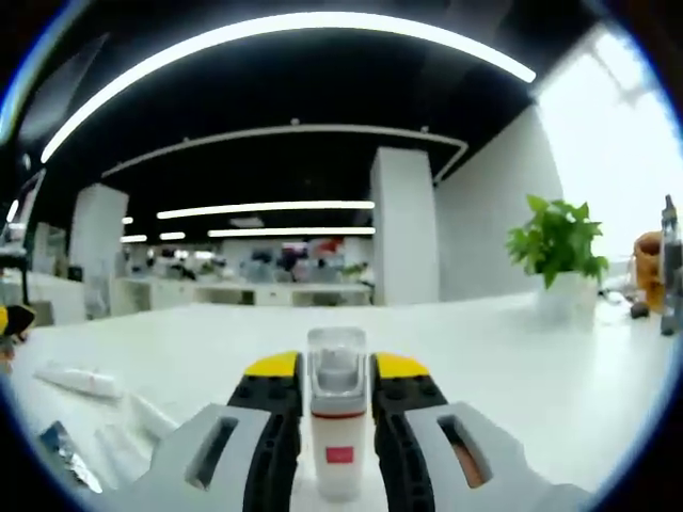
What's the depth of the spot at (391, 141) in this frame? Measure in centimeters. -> about 265.1 cm
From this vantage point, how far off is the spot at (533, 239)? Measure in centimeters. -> about 52.1 cm
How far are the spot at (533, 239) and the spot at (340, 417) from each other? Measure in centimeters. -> about 76.2 cm
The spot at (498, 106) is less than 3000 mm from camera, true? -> yes
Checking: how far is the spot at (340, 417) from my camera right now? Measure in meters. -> about 0.087 m
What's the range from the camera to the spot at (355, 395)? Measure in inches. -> about 3.5 in
